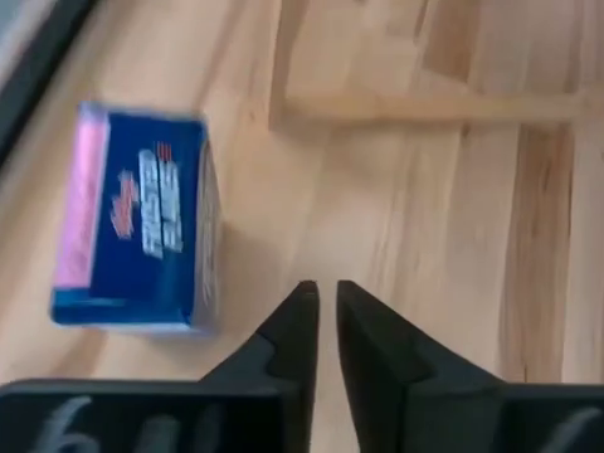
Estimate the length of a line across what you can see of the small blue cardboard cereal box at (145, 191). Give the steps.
Physical size ≈ 6.7 cm
Opposite edges: (131, 330), (153, 113)
Size in pixels = √((153 - 131)² + (330 - 113)²) = 218 px
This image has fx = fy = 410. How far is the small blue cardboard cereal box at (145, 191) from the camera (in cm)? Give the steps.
Distance from the camera = focal length · physical size / size in pixels = 410 · 6.7 / 218 = 12.6 cm
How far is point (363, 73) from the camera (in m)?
0.29
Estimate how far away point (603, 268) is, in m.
0.27
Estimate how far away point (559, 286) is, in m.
0.26
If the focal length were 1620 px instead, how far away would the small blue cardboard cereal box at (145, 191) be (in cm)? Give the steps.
Distance from the camera = focal length · physical size / size in pixels = 1620 · 6.7 / 218 = 49.8 cm
